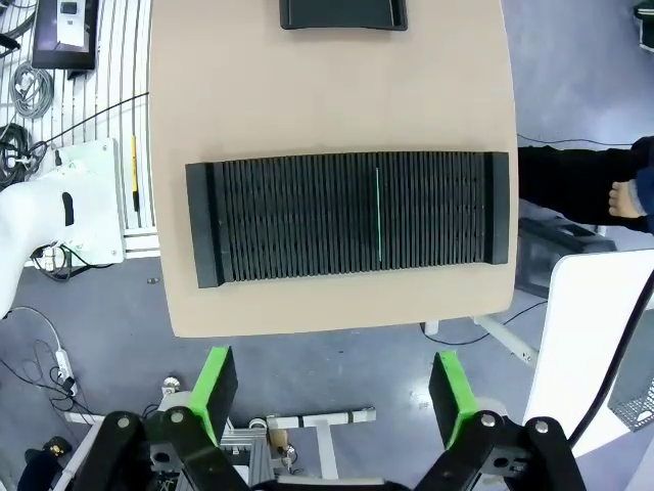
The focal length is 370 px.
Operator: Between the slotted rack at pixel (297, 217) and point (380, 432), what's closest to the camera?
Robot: The slotted rack at pixel (297, 217)
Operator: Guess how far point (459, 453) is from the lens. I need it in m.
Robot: 0.08 m
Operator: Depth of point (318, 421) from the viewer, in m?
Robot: 1.65 m
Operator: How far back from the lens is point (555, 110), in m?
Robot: 1.43 m
